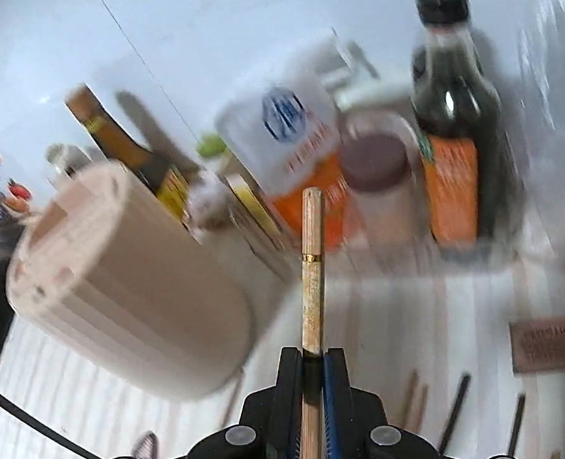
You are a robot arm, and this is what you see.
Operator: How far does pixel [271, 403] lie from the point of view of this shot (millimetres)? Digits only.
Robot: 93
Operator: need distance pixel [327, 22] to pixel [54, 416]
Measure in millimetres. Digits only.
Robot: 581
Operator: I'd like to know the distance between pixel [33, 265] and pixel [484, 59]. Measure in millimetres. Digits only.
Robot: 446
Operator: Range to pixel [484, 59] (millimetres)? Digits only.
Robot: 321
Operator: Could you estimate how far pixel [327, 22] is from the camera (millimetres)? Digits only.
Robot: 333
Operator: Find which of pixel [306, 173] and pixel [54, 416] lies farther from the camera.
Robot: pixel [54, 416]
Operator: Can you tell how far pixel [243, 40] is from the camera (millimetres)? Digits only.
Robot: 364
